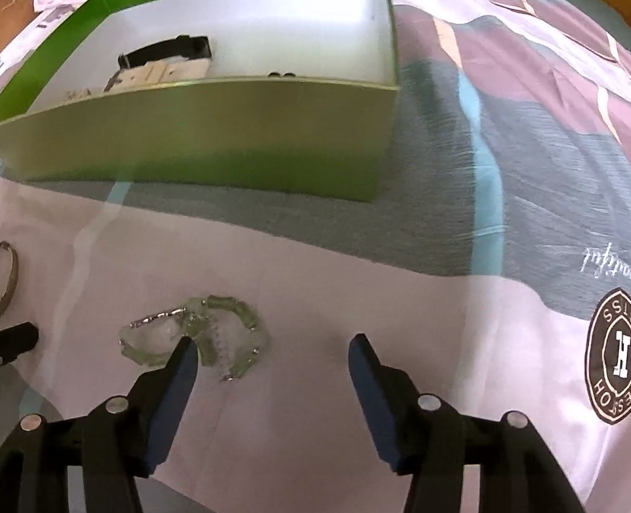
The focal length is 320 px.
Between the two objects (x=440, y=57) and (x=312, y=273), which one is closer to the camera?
(x=312, y=273)

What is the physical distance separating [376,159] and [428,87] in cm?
10.3

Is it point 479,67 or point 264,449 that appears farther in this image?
point 479,67

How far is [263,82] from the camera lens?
94 millimetres

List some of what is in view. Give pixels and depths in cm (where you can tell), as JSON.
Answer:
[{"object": "green box", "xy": [197, 140], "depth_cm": 12.7}, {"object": "black watch", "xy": [169, 50], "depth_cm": 20.4}, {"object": "pale strap", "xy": [154, 75], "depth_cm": 12.0}, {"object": "pale green bead bracelet", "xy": [197, 333]}]

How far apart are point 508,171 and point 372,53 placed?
12.9cm

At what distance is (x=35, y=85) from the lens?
158mm

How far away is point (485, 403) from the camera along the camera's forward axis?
10.9cm

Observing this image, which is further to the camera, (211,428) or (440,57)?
(440,57)

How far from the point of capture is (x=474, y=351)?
0.116 metres

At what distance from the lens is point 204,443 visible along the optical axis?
0.378 ft

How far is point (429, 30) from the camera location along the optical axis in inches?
8.35

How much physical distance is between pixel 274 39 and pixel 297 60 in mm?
41

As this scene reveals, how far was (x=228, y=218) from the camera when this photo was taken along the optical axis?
0.508 ft

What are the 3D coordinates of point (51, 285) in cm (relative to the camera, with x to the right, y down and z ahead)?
(-15.8, 1.7, 14.3)

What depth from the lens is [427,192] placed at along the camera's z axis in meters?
0.157

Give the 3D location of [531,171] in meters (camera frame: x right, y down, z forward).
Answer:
(0.138, -0.053, 0.162)

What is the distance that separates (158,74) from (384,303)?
150mm
